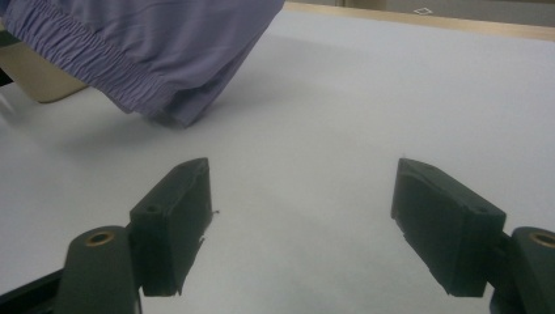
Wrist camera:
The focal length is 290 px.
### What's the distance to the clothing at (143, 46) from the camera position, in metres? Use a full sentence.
From the viewpoint of this photo, the clothing at (143, 46) is 0.223 m away.

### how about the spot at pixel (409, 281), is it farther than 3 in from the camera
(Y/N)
Y

